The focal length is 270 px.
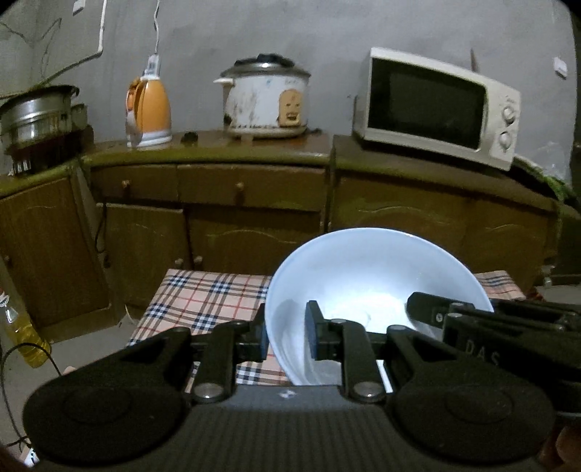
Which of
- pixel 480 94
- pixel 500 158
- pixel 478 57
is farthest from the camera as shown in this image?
pixel 478 57

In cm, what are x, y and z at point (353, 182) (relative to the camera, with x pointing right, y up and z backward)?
(15.0, 15.3, -61.2)

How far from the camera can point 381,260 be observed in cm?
18.0

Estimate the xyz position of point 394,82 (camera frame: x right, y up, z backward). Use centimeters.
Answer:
(25.8, 40.7, -54.3)

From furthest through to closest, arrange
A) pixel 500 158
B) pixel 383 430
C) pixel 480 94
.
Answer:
pixel 500 158, pixel 480 94, pixel 383 430

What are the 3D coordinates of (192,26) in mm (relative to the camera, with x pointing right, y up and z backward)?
(-424, 959, -821)

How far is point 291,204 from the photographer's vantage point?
25.17 inches

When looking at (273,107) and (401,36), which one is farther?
(401,36)

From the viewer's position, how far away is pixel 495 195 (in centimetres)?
55.4

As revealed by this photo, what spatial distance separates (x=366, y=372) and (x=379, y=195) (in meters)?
0.604

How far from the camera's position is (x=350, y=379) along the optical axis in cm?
6.4

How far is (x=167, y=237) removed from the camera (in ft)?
2.461

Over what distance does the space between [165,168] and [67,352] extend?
2.921 ft

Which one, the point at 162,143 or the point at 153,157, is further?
the point at 162,143

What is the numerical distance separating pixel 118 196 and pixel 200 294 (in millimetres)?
465

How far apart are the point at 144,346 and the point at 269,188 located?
1.884ft

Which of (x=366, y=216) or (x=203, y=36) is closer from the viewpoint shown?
(x=366, y=216)

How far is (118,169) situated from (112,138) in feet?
2.312

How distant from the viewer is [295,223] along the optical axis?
0.689 meters

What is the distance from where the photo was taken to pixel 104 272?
86.4 centimetres

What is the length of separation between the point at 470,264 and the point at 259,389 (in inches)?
31.57

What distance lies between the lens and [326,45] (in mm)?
834

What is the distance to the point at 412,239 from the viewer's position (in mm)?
170
